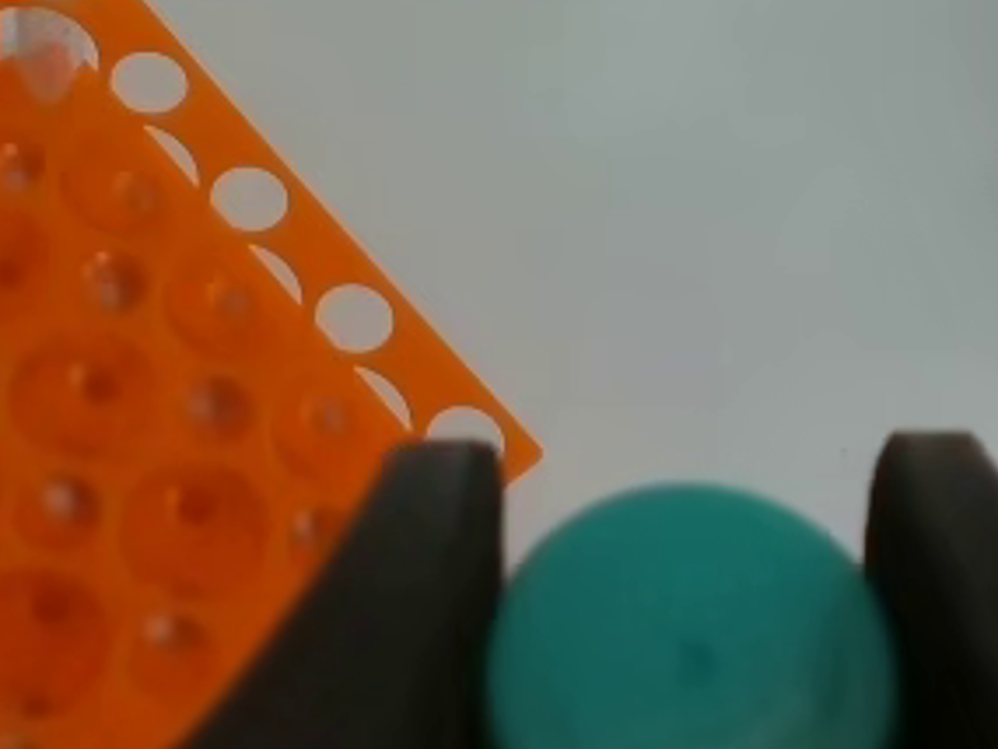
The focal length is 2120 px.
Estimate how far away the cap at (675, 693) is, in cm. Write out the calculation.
Physical size ≈ 2.1 cm
Edge pixels: (488, 693), (898, 693)
Size in pixels = 898 − 488 = 410 px
Depth = focal length × physical size ÷ size in pixels = 2120 × 2.1 ÷ 410 = 10.9 cm
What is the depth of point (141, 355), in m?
0.434
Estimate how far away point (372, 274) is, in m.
0.457
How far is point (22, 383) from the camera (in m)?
0.424
